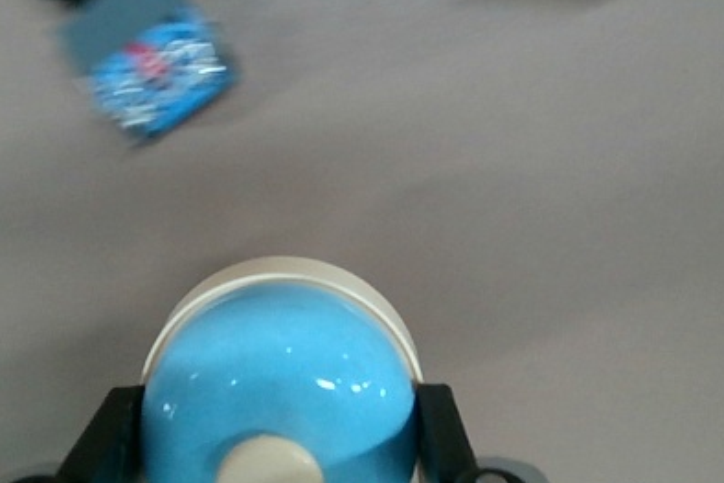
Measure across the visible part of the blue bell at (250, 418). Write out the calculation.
Physical span ≈ 5.2 cm
Endpoints: (142, 418), (414, 418)
Span in pixels = 414 - 142 = 272 px
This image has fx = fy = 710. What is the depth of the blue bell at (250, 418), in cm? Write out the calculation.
Distance from the camera = focal length · physical span / span in pixels = 710 · 5.2 / 272 = 13.6 cm
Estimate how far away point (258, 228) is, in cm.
22.4
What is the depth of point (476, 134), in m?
0.222
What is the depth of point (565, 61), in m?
0.219
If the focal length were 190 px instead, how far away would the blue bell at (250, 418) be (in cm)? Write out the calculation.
Distance from the camera = focal length · physical span / span in pixels = 190 · 5.2 / 272 = 3.6 cm
